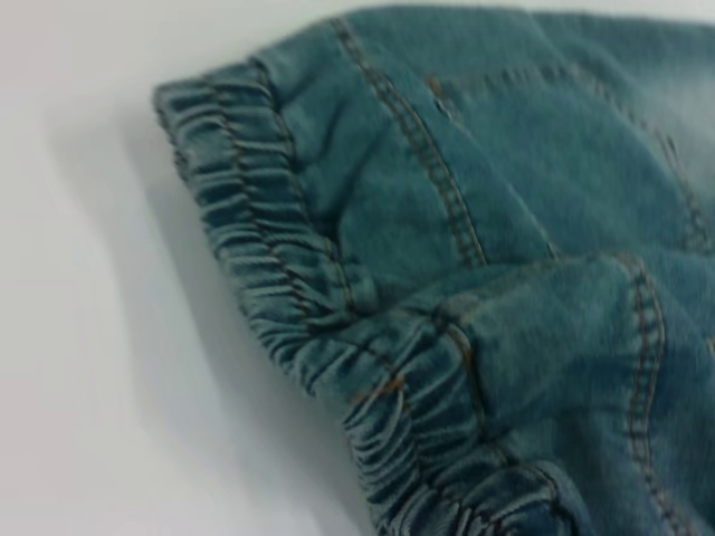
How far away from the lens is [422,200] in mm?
256

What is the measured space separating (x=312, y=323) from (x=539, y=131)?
159mm

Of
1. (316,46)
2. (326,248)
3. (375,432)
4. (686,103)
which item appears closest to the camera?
(375,432)

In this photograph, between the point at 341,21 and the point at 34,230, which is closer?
the point at 34,230

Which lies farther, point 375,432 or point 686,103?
point 686,103

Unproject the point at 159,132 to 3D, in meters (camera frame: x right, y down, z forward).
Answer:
(-0.071, -0.052, 0.256)

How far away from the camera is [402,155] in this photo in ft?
0.867

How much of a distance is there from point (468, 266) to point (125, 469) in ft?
0.438

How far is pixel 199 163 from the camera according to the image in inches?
9.22

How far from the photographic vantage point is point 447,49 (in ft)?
1.045

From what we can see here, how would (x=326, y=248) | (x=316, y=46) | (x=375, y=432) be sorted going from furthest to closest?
1. (x=316, y=46)
2. (x=326, y=248)
3. (x=375, y=432)

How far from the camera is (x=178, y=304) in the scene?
0.737 ft

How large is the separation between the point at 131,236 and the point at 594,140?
0.215 metres

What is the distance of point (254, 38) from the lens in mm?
295

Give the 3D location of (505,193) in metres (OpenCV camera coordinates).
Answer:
(0.062, -0.031, 0.271)

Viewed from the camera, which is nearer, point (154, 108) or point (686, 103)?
point (154, 108)

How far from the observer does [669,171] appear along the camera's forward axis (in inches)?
13.04

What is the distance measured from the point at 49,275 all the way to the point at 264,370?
7.4 centimetres

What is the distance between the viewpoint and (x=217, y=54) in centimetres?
28.4

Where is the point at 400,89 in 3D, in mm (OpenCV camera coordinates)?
(21, -76, 284)

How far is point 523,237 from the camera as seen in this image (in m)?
0.263

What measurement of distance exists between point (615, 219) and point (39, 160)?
232 mm
